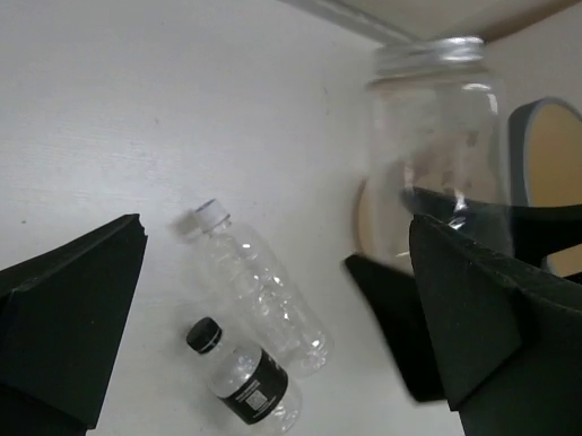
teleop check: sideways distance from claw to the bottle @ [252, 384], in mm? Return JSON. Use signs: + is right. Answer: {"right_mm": -31}
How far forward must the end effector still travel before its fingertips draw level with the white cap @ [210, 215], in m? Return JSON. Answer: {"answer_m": 0.165}
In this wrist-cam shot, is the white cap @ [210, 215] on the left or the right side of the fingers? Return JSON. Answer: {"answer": "left"}
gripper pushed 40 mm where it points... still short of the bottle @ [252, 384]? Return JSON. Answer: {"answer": false}
